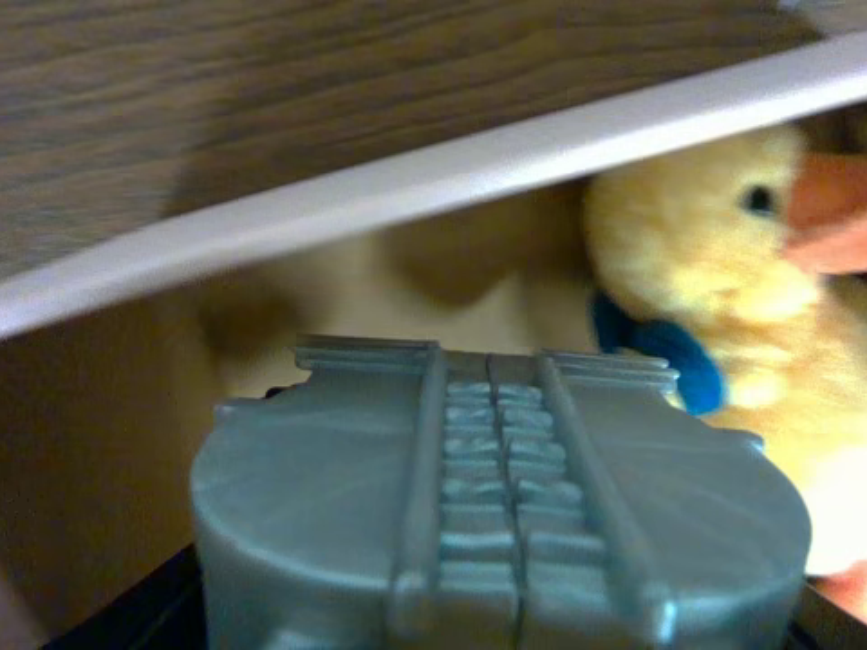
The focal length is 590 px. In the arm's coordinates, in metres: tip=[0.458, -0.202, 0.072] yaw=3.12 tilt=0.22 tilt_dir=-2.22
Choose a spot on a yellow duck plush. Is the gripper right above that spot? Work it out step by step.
Yellow duck plush: at (725, 222)
Going straight down, the gripper lands at: (436, 377)
Offset right in the picture ~ 0.059 m
Offset up in the picture ~ 0.046 m
Picture right, in the arm's axes = (cos(yaw), sin(yaw)) = (cos(3.12), sin(3.12)) = (-1.000, 0.022)
Picture up, in the arm's axes = (-sin(yaw), cos(yaw)) = (-0.022, -1.000)
Move = offset right * picture right + offset up * picture up = 0.059 * (-1.000, 0.022) + 0.046 * (-0.022, -1.000) = (-0.060, -0.045) m
Goal = tip + move = (0.458, -0.202) + (-0.060, -0.045) = (0.398, -0.247) m
Distance to move = sqrt((-0.060)**2 + (-0.045)**2) = 0.075 m
Lined up (within 0.02 m)? 0.075 >= 0.02, so no
